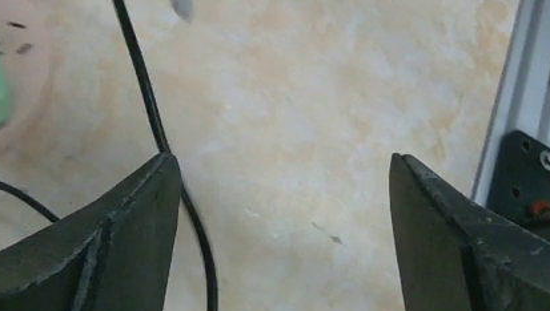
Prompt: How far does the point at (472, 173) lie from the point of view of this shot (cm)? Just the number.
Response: 41.6

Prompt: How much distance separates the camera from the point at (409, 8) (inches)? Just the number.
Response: 17.0

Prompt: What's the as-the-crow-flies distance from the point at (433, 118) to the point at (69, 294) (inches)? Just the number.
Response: 14.5

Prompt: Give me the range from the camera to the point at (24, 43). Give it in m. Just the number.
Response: 0.311

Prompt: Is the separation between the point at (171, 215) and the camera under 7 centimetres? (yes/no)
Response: No

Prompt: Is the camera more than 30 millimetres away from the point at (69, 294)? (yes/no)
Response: Yes

